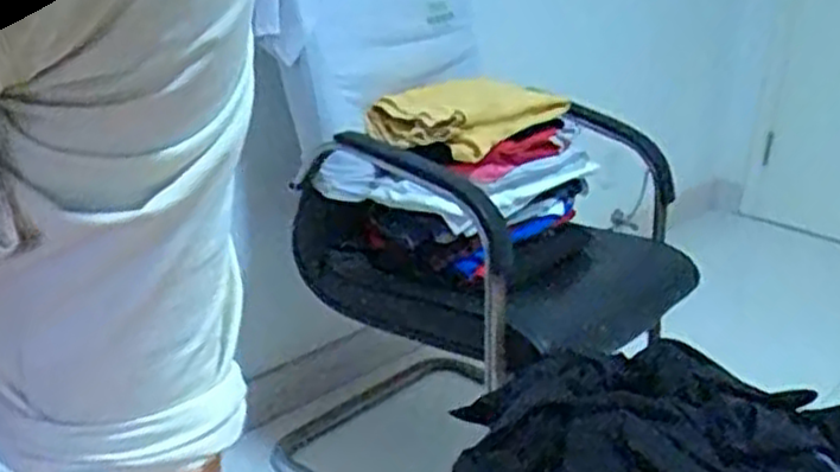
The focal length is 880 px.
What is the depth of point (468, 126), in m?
1.462
